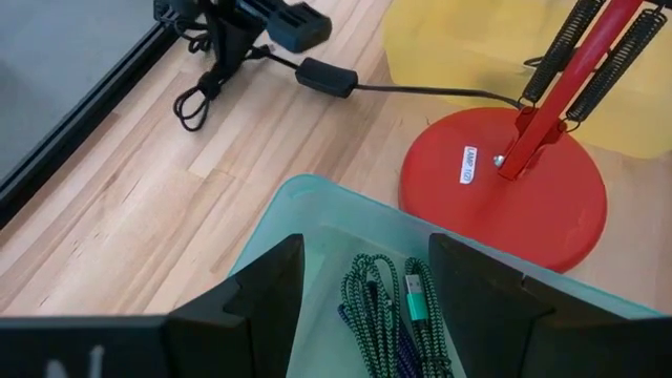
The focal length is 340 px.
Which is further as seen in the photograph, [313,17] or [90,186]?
[90,186]

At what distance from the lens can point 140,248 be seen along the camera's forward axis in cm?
29.3

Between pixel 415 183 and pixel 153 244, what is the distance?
0.750 ft

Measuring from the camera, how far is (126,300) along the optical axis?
273 mm

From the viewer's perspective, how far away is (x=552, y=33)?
349mm

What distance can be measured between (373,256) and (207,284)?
0.448ft

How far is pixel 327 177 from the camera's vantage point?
306mm

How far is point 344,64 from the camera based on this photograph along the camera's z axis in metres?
0.36

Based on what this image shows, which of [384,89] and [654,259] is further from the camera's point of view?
[384,89]

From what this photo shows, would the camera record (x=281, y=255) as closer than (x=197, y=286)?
Yes

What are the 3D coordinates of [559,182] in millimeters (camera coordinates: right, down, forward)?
(165, -7, 253)

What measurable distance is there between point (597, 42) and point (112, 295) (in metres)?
0.36

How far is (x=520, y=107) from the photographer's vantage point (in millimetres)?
206

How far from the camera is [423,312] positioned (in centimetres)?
22.1

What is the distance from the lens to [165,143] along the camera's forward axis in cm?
34.2

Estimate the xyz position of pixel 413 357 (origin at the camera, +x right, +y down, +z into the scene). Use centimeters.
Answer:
(4.9, 10.8, 22.1)

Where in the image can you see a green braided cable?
(370, 299)

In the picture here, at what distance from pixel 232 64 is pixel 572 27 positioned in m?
0.29
